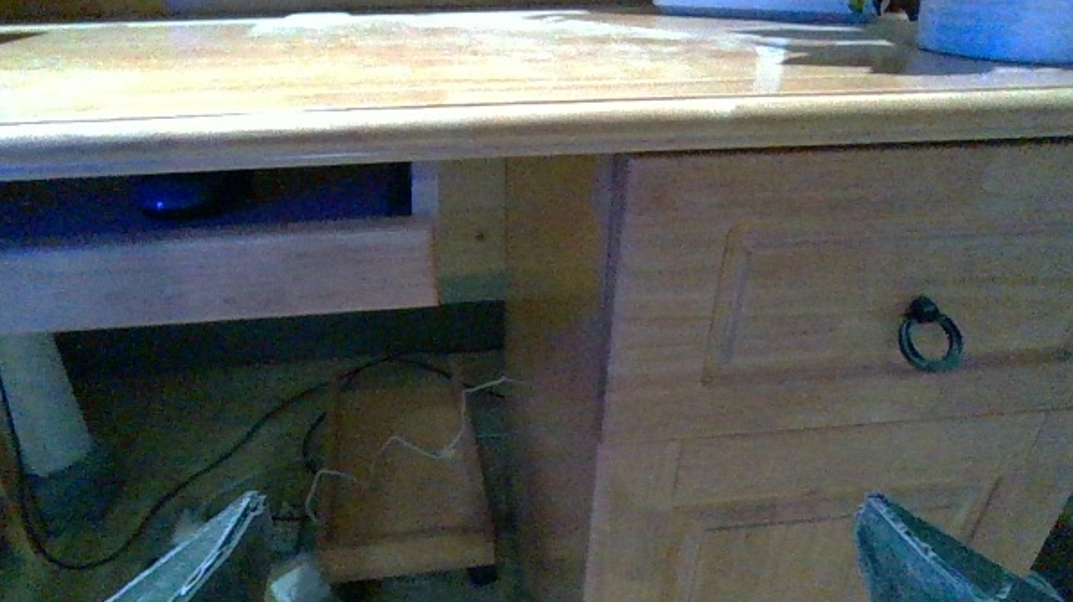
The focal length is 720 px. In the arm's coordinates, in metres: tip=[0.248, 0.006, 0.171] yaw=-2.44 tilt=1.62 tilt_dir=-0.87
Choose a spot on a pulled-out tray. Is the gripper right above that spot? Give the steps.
Pulled-out tray: pixel (195, 272)
Where the gripper would land: (554, 564)
Error right in the picture ≈ -0.168 m
Error up in the picture ≈ 0.273 m
Picture right, in the arm's axes = (cos(yaw), sin(yaw)) = (cos(-2.44), sin(-2.44)) = (-0.764, -0.645)
Picture up, in the arm's axes = (-sin(yaw), cos(yaw)) = (0.645, -0.764)
Move = error right × picture right + error up × picture up = -0.168 × (-0.764, -0.645) + 0.273 × (0.645, -0.764) = (0.304, -0.100) m
Target = tip + move = (0.248, 0.006) + (0.304, -0.100) = (0.552, -0.094) m
Distance to move = √(0.304² + (-0.100)²) = 0.320 m
Lined up (within 0.02 m)? 0.320 ≥ 0.02, so no
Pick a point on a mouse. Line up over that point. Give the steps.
Mouse: pixel (186, 196)
Where the gripper would land: (554, 564)
Error right in the picture ≈ -0.170 m
Error up in the picture ≈ 0.289 m
Picture right, in the arm's axes = (cos(yaw), sin(yaw)) = (cos(-2.44), sin(-2.44)) = (-0.764, -0.645)
Picture up, in the arm's axes = (-sin(yaw), cos(yaw)) = (0.645, -0.764)
Move = error right × picture right + error up × picture up = -0.170 × (-0.764, -0.645) + 0.289 × (0.645, -0.764) = (0.316, -0.111) m
Target = tip + move = (0.248, 0.006) + (0.316, -0.111) = (0.564, -0.105) m
Distance to move = √(0.316² + (-0.111)²) = 0.335 m
Lined up already (within 0.02 m)? 0.335 ≥ 0.02, so no
